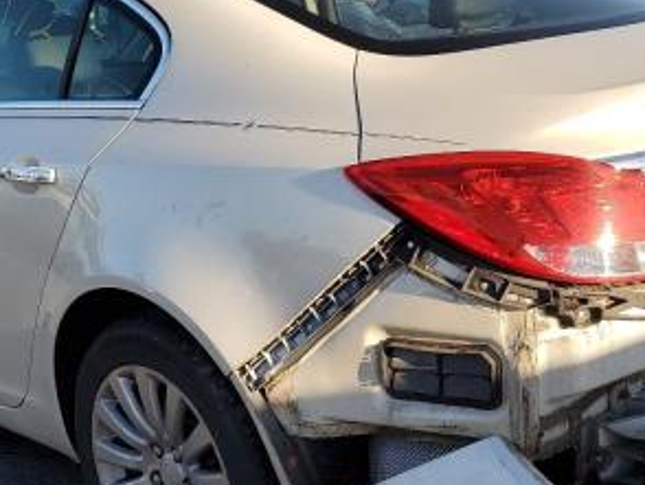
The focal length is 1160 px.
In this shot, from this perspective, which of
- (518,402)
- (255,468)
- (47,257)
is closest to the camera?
(518,402)

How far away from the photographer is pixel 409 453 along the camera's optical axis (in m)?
2.23

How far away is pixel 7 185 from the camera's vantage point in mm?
3031

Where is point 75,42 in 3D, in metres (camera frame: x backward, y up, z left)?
(-3.10, 0.52, 0.65)

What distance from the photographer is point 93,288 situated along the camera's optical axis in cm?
275

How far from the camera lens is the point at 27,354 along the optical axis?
3.11m

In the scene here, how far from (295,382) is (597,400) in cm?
60

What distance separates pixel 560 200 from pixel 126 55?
4.32 feet

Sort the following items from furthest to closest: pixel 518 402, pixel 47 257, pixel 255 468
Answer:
1. pixel 47 257
2. pixel 255 468
3. pixel 518 402

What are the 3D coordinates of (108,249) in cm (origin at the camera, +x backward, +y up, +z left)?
(-269, -2, 49)

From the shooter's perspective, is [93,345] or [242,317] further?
[93,345]

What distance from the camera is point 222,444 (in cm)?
250

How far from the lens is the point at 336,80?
7.99 ft

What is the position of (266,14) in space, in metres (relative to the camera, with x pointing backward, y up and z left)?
(-2.71, 0.52, 0.13)

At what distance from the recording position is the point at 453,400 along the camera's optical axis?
83.7 inches

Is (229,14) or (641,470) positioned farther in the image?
(229,14)

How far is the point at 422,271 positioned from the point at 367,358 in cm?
21

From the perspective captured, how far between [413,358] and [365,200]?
0.31 meters

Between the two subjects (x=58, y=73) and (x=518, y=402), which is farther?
(x=58, y=73)

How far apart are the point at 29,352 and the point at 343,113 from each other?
48.9 inches

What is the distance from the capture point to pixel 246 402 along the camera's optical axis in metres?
2.39

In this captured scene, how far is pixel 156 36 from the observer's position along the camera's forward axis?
2840 millimetres

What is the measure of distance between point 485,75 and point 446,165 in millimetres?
296
